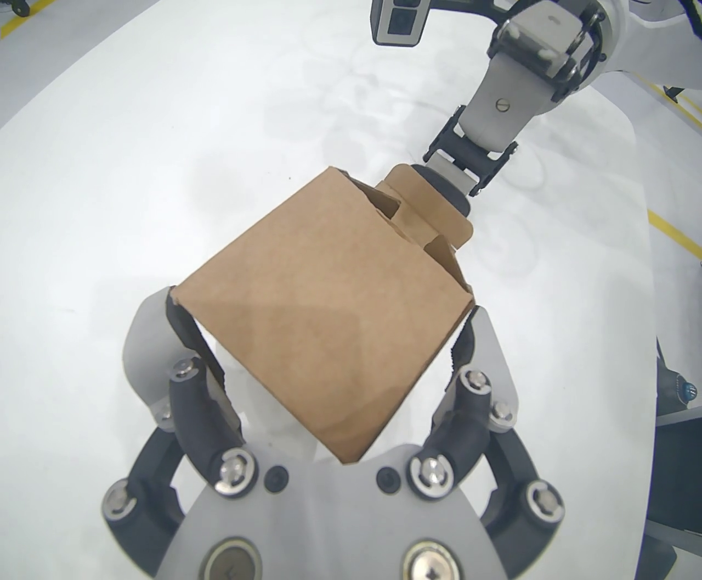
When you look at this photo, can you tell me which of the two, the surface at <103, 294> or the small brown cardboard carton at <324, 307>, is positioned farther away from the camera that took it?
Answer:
That would be the surface at <103, 294>.
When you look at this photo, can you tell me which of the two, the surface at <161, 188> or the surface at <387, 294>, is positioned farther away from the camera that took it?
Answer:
That would be the surface at <161, 188>.
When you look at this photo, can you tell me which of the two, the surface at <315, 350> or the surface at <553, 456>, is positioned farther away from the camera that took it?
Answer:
That would be the surface at <553, 456>.
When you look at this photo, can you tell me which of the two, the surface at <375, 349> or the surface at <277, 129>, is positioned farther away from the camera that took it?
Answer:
That would be the surface at <277, 129>.
